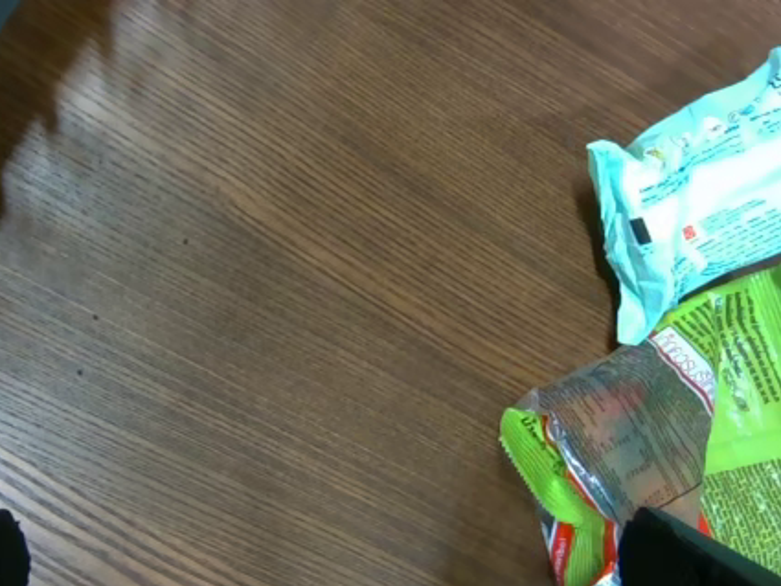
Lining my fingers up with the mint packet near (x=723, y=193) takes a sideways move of 15.5 cm to the right.
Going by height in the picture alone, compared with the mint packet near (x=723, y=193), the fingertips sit lower.
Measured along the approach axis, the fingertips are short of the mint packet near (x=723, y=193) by 16.1 cm.
